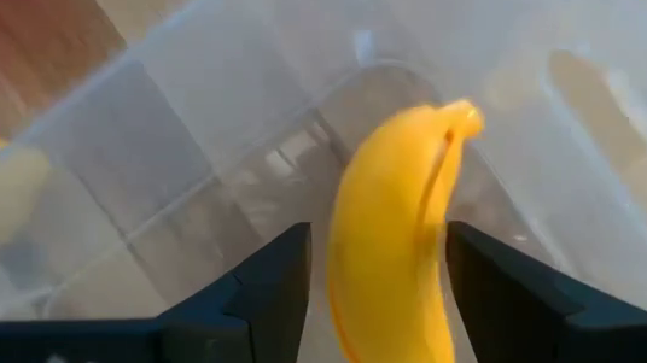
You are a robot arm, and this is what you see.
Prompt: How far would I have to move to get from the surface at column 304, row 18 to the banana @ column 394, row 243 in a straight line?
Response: ~3.4in

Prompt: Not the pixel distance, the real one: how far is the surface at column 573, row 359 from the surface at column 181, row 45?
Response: ~5.7in

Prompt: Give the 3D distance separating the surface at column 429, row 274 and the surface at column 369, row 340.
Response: ~1.0in

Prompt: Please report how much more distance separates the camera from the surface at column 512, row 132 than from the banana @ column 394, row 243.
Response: ~1.3in

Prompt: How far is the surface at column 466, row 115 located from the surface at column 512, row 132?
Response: ~1.5in

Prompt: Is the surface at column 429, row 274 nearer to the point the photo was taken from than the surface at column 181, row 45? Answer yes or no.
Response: Yes

